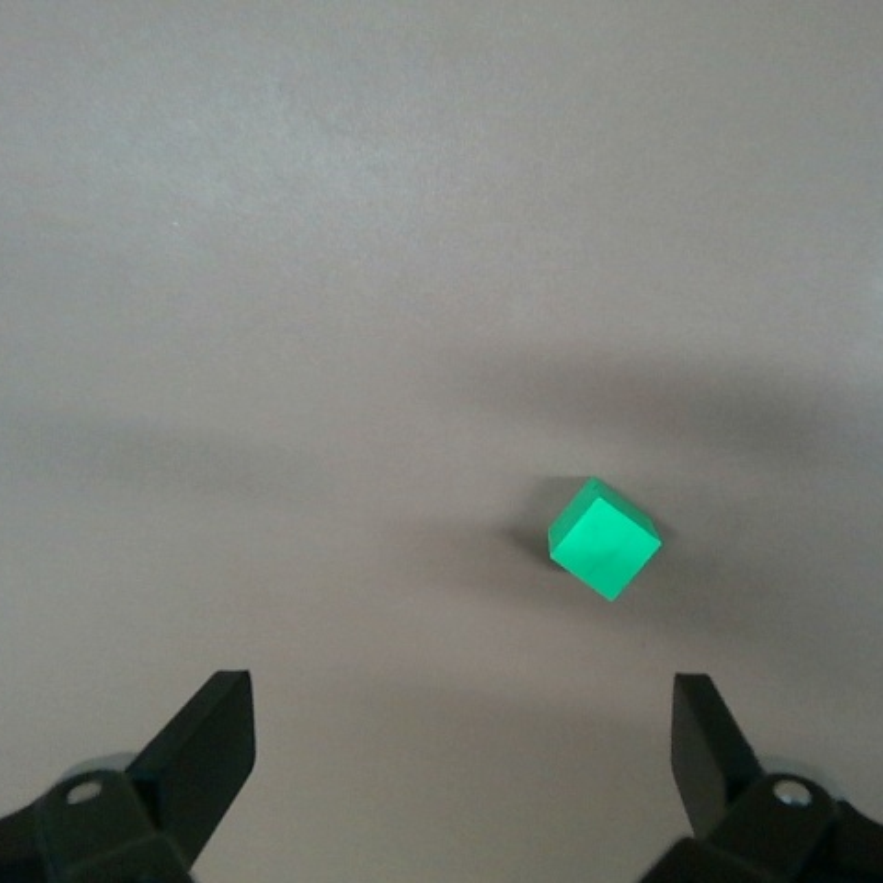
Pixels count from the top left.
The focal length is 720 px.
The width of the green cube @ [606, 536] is 4.2 cm.
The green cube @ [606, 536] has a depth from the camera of 29.4 cm.
